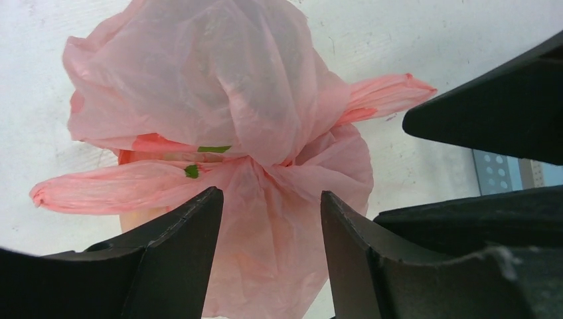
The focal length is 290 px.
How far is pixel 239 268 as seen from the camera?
0.21 meters

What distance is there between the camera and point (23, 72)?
0.25 m

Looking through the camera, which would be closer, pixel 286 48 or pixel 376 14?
pixel 286 48

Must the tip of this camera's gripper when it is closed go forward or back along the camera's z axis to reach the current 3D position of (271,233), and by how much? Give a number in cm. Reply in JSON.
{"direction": "forward", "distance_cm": 5.4}

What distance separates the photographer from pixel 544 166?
0.885 ft

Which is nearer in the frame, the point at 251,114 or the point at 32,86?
the point at 251,114

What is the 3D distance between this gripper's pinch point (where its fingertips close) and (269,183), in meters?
0.04

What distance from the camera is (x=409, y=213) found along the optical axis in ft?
0.31

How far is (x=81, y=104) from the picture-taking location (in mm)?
173

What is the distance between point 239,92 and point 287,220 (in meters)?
0.09

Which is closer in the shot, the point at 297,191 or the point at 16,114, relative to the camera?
the point at 297,191

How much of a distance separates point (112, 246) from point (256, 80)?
11.7 centimetres

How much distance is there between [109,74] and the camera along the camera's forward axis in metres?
0.15

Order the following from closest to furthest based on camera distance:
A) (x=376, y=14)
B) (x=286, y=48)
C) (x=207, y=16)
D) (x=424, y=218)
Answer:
(x=424, y=218) < (x=207, y=16) < (x=286, y=48) < (x=376, y=14)

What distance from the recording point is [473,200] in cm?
8.4

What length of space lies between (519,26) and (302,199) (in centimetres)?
37.2

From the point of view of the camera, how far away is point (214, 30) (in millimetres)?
156

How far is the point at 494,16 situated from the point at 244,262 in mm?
399

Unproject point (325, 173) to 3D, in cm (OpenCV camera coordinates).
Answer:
(3.1, 0.7, 19.7)

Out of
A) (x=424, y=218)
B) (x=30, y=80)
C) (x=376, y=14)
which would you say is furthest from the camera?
(x=376, y=14)

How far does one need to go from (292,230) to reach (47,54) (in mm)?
268

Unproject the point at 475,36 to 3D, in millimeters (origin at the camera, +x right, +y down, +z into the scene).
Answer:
(233, -150, 338)

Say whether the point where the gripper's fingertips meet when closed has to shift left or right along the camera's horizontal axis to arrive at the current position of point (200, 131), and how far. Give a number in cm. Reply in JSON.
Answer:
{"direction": "left", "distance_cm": 3.9}

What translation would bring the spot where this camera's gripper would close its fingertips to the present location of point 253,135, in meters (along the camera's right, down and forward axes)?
(-0.009, -0.032, 0.013)

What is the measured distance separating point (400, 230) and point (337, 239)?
2.2cm

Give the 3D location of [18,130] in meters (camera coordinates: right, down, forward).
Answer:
(-0.236, -0.029, 0.256)

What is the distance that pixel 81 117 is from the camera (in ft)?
0.56
